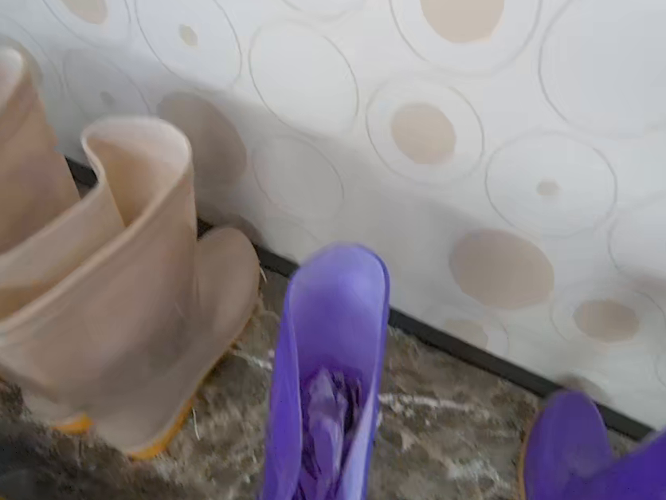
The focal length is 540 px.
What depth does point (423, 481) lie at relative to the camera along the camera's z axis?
1.621 feet

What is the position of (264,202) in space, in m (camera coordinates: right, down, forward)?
(-0.074, -0.047, 0.613)

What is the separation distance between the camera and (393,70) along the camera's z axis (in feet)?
1.419

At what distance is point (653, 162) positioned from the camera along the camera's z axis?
38.3 centimetres

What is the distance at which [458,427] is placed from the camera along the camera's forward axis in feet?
1.734

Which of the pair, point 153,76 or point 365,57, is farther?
point 153,76

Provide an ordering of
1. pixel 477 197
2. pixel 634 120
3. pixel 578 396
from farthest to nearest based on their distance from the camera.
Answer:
pixel 578 396 → pixel 477 197 → pixel 634 120

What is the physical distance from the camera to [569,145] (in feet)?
1.334

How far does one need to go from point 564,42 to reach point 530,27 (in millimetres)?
24

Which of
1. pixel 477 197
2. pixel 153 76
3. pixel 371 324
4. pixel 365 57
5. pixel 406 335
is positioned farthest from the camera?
pixel 406 335

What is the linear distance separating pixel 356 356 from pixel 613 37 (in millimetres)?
251

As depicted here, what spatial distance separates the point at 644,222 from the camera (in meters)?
0.419

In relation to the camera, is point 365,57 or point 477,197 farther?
point 477,197

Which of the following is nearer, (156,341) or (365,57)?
(156,341)

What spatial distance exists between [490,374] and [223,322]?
0.301 metres

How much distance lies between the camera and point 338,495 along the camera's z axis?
0.241 meters

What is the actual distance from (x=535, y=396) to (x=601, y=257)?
17.7 centimetres

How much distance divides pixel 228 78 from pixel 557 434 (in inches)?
17.13

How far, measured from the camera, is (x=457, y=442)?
1.704ft

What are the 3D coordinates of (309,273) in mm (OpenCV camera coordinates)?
(-12, 13, 286)

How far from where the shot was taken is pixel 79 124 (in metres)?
0.662

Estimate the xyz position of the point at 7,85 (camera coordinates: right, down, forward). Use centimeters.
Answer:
(-21.1, -9.7, 37.2)

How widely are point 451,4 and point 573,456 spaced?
0.368 meters
